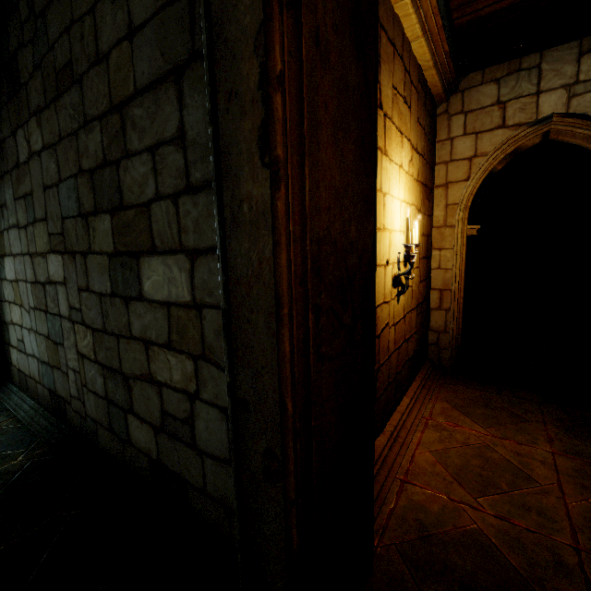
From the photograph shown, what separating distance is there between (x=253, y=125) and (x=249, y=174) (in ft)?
0.61

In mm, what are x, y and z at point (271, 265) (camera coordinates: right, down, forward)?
(-103, -126, 1243)

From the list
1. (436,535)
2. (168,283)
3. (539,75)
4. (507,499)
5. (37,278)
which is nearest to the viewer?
(168,283)

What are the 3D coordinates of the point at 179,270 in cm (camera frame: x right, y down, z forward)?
(-77, -17, 196)

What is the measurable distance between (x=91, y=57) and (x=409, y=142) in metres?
3.20

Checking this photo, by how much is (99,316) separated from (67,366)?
1281mm

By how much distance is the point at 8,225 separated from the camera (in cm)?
405

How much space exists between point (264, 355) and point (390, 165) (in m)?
2.59

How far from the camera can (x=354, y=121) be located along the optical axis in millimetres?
1405

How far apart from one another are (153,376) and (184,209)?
4.44 feet

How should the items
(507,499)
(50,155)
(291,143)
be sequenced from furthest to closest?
(50,155) → (507,499) → (291,143)

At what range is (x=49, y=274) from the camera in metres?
3.43

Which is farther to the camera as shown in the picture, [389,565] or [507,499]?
[507,499]

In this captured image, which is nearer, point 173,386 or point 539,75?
point 173,386

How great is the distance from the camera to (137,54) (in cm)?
189

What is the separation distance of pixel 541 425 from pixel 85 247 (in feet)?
18.1

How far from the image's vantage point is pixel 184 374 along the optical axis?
2117 millimetres

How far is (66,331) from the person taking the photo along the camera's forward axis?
3.34 meters

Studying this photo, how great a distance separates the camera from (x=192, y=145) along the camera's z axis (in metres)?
1.73

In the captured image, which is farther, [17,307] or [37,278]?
[17,307]

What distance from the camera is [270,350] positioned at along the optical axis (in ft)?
4.31

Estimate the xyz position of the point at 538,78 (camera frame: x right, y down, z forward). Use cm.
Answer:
(341, -305, 414)

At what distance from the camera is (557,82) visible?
13.2 ft
